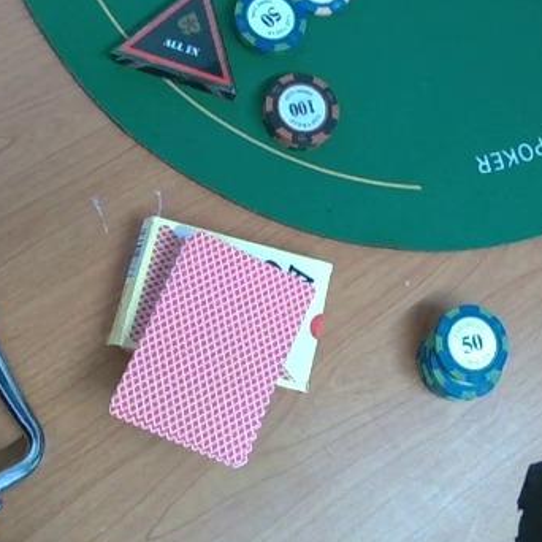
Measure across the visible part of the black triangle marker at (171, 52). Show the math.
Real span ≈ 5.1 cm
Edges: (127, 65), (220, 39)
Span in pixels = √((220 − 127)² + (65 − 39)²) = 97 px
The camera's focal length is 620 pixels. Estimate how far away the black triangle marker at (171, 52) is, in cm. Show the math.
Depth = focal length × real span ÷ span in pixels = 620 × 5.1 ÷ 97 = 32.6 cm
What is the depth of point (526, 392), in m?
0.334
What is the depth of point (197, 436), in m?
0.271
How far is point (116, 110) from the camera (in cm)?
32.3
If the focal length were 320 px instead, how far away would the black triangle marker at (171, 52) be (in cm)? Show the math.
Depth = focal length × real span ÷ span in pixels = 320 × 5.1 ÷ 97 = 16.8 cm
